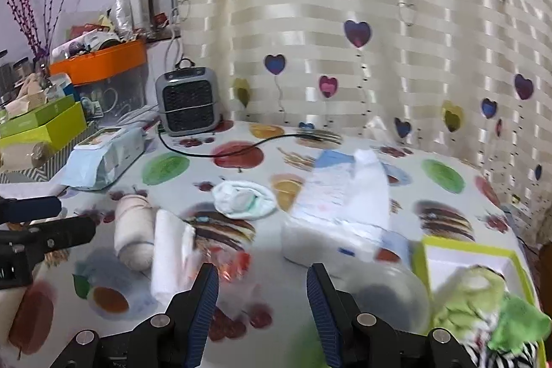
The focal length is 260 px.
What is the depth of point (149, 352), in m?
0.061
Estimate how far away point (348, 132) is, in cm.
56.3
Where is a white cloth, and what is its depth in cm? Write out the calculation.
Location: (237, 199)
Edges: (243, 181), (243, 219)
Size in the image = 219 - 181 = 38 px
Real size ≈ 4.2 cm
Depth = focal length · real size / size in the image = 260 · 4.2 / 38 = 28.7 cm
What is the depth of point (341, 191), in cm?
22.7
